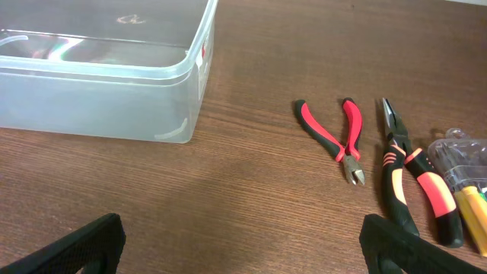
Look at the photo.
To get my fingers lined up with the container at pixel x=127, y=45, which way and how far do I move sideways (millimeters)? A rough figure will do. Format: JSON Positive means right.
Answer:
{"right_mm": -161}
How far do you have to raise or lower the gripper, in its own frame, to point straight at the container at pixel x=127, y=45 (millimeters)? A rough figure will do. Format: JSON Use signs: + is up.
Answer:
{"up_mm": 44}
